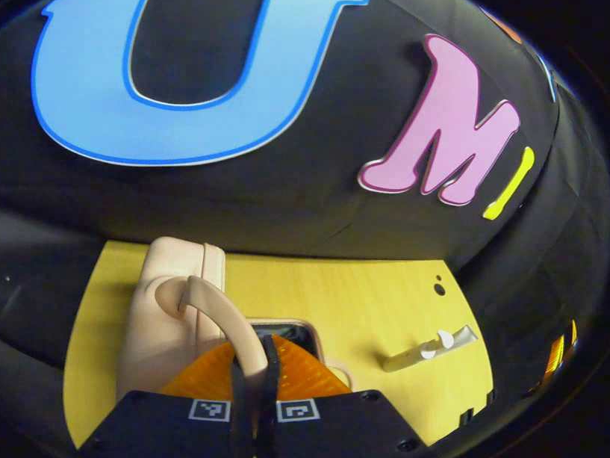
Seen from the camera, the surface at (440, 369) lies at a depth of 426 millimetres.
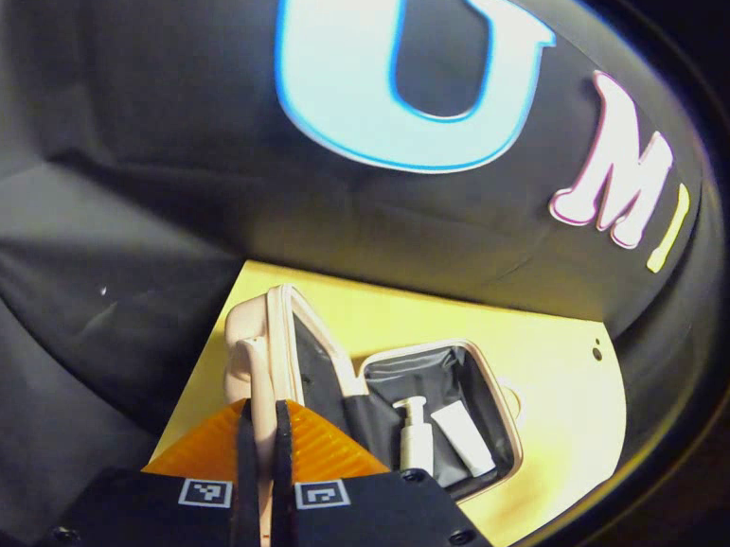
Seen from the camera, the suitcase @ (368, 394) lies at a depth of 417 millimetres.
